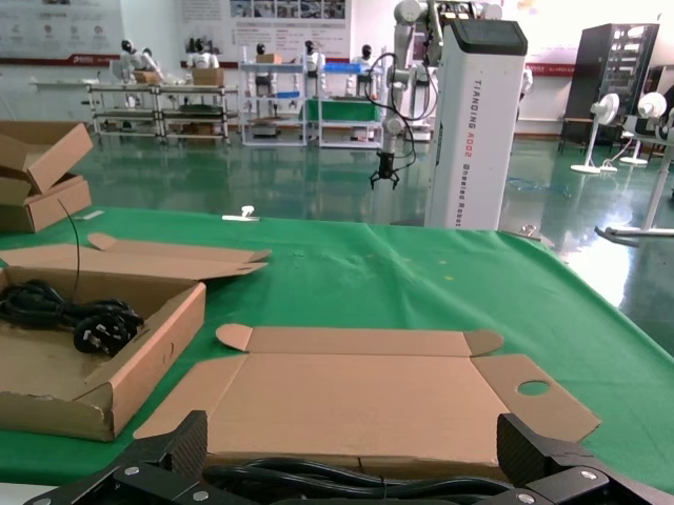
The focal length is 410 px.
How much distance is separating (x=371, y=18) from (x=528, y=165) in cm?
276.1

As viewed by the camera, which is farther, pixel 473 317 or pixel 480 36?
pixel 480 36

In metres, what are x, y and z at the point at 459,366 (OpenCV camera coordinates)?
(0.114, 0.106, 0.388)

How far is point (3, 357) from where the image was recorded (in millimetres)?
403

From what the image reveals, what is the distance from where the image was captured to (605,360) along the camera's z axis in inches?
16.54

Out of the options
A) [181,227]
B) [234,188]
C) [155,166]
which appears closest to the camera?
[181,227]

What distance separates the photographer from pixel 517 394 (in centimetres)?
34.6

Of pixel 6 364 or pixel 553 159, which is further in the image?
pixel 553 159

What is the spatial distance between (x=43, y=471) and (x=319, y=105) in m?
4.944

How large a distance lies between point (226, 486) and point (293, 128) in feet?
18.102

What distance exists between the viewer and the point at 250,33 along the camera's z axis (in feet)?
18.296

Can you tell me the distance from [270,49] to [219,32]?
745 millimetres

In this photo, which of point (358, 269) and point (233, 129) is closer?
point (358, 269)

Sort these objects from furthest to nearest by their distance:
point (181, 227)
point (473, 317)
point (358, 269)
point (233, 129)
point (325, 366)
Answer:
point (233, 129) → point (181, 227) → point (358, 269) → point (473, 317) → point (325, 366)

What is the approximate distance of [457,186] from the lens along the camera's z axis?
1562 mm

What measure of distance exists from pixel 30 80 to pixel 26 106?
38.3cm

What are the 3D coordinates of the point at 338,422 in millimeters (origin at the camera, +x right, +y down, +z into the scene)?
(0, 122, 298)

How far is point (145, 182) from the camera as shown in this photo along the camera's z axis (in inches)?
149.07

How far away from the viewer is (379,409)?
31.8 cm

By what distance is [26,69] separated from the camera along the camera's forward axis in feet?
19.309

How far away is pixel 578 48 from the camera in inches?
201.93

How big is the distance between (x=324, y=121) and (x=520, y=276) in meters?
4.667

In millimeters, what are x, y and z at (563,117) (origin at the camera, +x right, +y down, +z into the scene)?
(3019, -1841, 5488)
